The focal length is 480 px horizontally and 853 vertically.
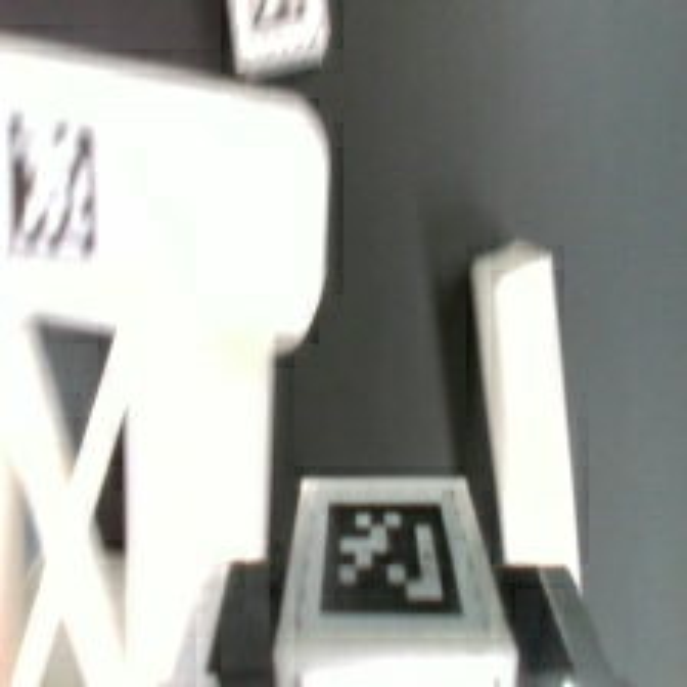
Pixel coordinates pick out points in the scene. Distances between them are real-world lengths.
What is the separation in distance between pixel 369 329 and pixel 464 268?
4.3cm

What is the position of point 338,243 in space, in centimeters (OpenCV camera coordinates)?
(-0.4, -2.2, 20.2)

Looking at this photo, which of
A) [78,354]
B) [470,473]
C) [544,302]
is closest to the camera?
[544,302]

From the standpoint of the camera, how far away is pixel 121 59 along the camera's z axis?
187 millimetres

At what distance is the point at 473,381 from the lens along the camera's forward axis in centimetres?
21.4

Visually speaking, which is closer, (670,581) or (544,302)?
(544,302)

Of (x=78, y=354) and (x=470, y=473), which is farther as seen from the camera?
(x=470, y=473)

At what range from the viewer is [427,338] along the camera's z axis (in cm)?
21.0

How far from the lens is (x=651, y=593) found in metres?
0.235

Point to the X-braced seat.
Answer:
[124,461]

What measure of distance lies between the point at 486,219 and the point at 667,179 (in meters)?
0.079

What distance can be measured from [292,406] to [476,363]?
81 mm

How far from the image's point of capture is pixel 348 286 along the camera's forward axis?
0.672 feet

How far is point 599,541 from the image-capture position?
22.9 cm

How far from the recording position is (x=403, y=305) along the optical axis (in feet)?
0.681

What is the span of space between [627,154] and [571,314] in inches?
1.70

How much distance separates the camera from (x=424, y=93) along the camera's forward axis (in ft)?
0.645

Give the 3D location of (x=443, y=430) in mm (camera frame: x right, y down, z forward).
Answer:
(42, 23, 216)
